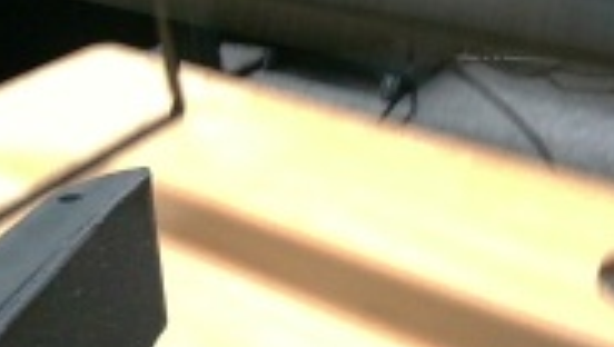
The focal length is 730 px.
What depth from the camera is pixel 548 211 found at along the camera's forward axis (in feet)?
1.42

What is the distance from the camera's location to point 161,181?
0.49 m

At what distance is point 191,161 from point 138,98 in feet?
0.38

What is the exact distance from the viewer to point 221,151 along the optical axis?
1.690ft

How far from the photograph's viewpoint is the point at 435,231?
423 mm

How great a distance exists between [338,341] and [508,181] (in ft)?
0.57

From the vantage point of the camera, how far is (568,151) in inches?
60.11

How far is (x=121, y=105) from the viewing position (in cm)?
58.3

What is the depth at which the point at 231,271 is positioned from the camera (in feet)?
1.34

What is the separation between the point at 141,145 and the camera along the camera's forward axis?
0.53 metres

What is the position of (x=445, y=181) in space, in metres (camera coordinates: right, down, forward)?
(0.091, 0.005, 0.467)

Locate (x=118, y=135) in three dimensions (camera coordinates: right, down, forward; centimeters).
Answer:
(-13.3, -2.8, 54.2)

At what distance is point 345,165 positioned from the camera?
0.49 metres

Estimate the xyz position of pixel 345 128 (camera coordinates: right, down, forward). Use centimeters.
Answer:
(3.0, -3.3, 53.3)
